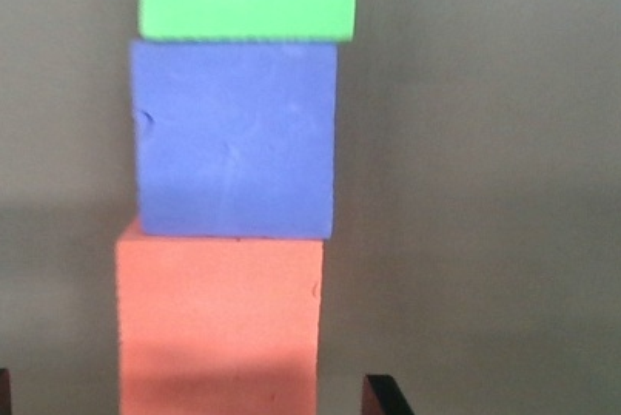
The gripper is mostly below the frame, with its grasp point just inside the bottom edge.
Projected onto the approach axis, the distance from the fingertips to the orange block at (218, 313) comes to 0.015m.
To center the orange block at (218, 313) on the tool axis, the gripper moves 0.008m to the right and 0.021m up.
